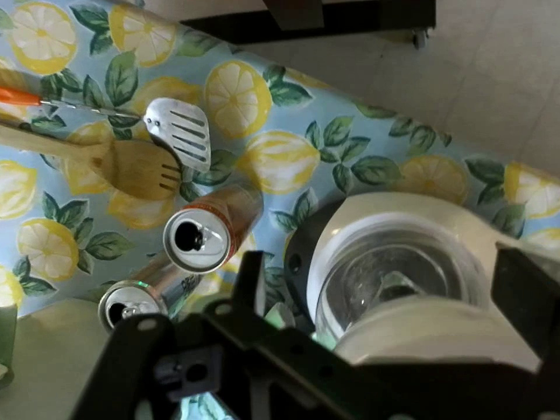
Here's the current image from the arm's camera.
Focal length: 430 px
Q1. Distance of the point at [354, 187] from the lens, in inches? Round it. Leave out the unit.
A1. 18

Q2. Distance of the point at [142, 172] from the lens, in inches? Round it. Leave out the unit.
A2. 19

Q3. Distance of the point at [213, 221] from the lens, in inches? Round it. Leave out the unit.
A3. 13

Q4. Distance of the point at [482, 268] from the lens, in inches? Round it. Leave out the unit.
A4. 15

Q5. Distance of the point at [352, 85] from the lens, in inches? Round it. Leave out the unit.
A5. 45

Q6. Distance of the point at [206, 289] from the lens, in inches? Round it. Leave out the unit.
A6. 20

